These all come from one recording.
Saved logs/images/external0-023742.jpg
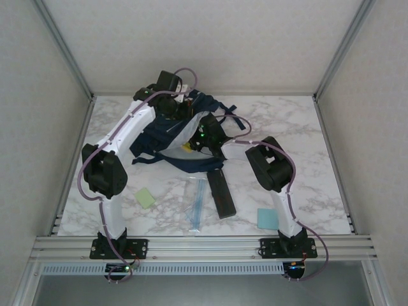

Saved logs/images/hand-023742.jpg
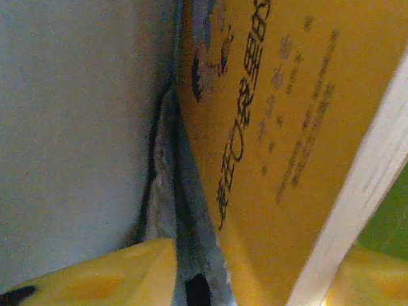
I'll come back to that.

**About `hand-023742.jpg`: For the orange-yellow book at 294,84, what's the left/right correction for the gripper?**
0.4 in to the right

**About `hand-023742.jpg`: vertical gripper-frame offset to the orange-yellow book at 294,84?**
2.1 in up

